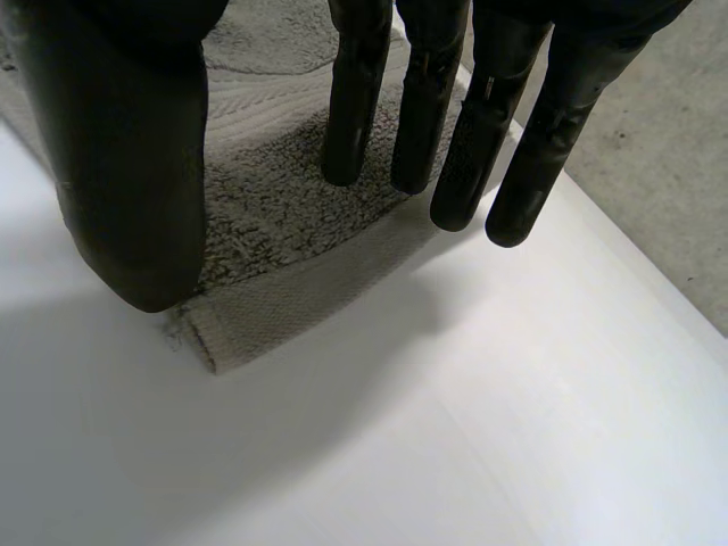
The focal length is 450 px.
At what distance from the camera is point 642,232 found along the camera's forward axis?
0.560m

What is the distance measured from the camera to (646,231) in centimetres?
55.7

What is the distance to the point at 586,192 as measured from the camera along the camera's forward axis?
0.591 metres

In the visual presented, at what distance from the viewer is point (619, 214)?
0.572 m

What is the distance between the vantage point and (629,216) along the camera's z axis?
566mm

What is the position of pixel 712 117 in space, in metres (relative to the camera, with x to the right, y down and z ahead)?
(0.399, -0.172, 0.503)

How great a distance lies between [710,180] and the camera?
0.512m

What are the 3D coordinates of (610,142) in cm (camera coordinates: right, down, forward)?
(31.8, -16.1, 56.6)

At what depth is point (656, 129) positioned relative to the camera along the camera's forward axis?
21.04 inches

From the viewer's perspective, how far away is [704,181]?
1.692ft

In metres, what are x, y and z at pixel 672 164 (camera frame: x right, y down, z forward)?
(0.374, -0.126, 0.531)

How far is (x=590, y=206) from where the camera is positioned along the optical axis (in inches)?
21.80
